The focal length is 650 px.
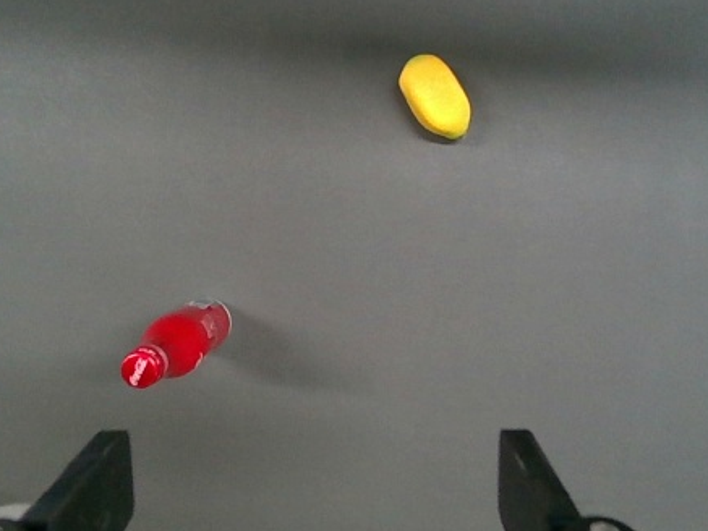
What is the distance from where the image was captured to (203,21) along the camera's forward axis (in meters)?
0.601

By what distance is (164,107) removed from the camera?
2.011ft

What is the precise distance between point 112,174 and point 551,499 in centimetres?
58.7

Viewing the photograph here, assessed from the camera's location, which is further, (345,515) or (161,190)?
(345,515)

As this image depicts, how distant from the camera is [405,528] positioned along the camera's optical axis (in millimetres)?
673

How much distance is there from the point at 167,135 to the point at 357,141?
18.4cm

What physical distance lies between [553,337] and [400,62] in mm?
308

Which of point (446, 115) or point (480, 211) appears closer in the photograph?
point (446, 115)

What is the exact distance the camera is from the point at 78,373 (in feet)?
2.134

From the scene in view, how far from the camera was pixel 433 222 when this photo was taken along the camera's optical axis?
62.5 cm

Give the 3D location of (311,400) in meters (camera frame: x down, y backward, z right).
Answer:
(0.135, -0.651, -0.042)

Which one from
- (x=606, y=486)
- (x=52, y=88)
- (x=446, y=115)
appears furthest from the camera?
(x=606, y=486)

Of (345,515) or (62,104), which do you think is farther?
(345,515)

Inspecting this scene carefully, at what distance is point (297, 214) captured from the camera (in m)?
0.626

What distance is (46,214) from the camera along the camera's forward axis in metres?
0.628

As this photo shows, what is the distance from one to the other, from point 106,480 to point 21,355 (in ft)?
1.940

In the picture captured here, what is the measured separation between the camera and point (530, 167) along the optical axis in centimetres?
61.7

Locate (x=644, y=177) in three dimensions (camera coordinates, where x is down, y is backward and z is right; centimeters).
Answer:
(-8.5, -61.9, 27.9)

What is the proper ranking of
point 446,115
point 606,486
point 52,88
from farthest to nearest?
point 606,486, point 52,88, point 446,115

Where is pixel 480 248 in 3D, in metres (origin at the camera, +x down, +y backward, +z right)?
(-0.017, -0.628, 0.123)

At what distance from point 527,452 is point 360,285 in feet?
1.645

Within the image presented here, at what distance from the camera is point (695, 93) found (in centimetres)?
60.9

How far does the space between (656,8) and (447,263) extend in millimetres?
312
